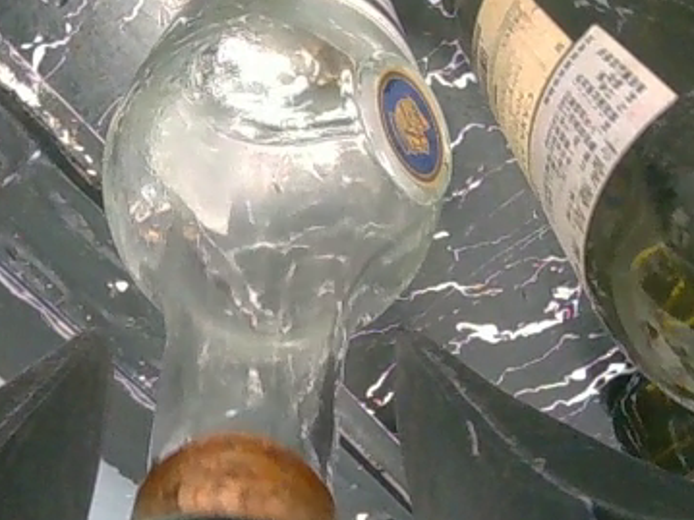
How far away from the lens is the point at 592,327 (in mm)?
391

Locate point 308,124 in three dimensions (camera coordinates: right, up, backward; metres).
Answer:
(-0.008, 0.027, -0.149)

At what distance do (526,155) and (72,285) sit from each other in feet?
0.83

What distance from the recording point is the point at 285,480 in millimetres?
101

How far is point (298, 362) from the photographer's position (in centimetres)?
12.2

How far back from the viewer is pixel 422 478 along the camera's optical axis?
12.5cm

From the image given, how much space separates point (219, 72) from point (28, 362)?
11.74 inches

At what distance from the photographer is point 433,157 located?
17.7cm

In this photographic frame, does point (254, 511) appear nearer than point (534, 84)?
Yes

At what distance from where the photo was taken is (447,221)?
1.165 feet

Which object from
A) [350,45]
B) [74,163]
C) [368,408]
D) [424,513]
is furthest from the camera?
[368,408]

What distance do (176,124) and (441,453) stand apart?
0.08 meters

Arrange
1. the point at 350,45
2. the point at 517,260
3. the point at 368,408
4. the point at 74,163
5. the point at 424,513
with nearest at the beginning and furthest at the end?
the point at 424,513
the point at 350,45
the point at 74,163
the point at 517,260
the point at 368,408

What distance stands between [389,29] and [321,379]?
116 millimetres

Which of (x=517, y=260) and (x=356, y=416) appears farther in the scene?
(x=356, y=416)

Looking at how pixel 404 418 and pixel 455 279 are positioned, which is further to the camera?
pixel 455 279

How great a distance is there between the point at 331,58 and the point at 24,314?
0.28 m

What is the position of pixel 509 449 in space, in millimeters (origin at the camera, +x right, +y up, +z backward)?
(18, -22, -90)

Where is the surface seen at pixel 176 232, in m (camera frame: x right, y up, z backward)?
(-0.031, 0.005, -0.137)

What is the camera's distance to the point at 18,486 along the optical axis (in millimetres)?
87

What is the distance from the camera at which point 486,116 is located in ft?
1.08

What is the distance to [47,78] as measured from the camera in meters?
0.31

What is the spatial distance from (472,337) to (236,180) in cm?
27.1
